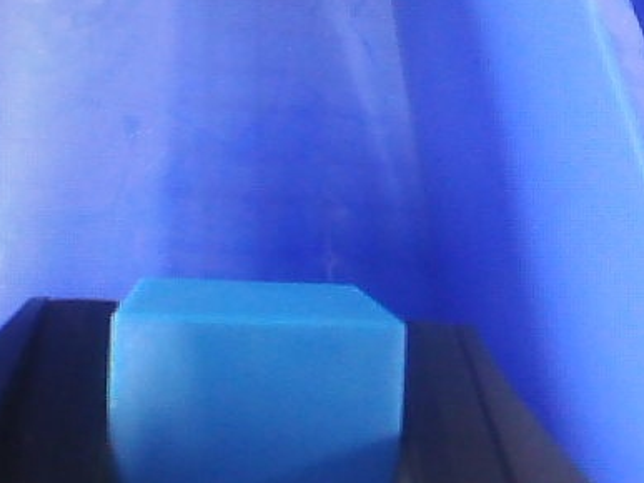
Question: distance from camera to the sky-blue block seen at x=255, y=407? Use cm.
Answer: 8.9 cm

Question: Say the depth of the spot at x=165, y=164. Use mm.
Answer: 437 mm

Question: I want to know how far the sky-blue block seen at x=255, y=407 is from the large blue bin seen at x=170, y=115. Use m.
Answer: 0.384 m

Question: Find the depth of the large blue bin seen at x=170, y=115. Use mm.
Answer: 454 mm

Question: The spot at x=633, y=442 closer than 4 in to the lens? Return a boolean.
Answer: False

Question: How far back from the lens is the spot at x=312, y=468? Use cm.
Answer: 9.2 cm

